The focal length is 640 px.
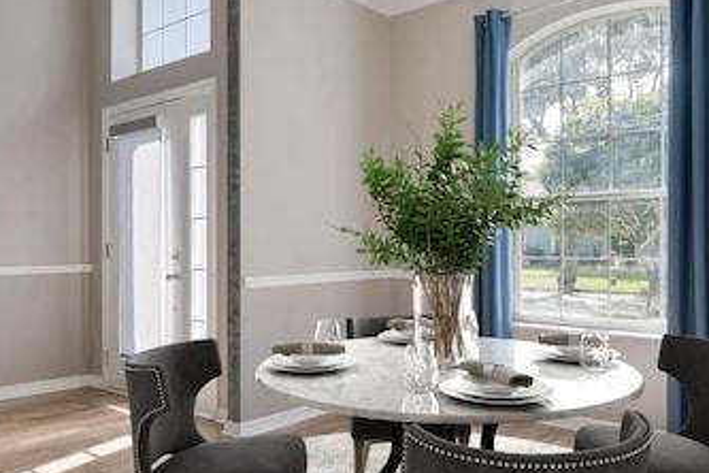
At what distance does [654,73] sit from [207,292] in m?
3.12

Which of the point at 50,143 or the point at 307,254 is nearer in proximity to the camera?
the point at 307,254

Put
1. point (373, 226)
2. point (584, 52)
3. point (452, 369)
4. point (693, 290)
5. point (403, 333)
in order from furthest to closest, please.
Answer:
point (373, 226), point (584, 52), point (693, 290), point (403, 333), point (452, 369)

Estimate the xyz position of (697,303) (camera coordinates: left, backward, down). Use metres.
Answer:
(-1.80, -3.38, 0.35)

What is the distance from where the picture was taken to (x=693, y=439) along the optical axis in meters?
2.26

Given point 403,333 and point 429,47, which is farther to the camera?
point 429,47

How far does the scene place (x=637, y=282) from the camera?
153 inches

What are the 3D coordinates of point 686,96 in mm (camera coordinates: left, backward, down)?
(-1800, -3490, -755)

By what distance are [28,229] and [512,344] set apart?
402 cm

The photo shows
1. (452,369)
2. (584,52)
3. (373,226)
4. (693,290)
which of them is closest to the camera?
(452,369)

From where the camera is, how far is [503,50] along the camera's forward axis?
168 inches

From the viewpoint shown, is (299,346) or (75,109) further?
(75,109)

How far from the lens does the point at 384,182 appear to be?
2.02 metres

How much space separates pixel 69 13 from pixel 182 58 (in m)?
1.34

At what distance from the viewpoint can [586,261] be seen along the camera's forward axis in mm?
4083

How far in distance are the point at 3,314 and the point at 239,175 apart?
7.72 feet

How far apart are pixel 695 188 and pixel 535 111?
48.4 inches

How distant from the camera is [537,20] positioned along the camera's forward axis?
4241mm

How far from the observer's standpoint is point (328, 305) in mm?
4526

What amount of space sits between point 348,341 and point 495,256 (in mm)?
1862

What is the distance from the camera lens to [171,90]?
4.57 meters

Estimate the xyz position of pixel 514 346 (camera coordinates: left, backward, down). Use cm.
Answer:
(-64, -257, 44)

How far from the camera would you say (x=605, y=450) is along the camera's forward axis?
112 cm
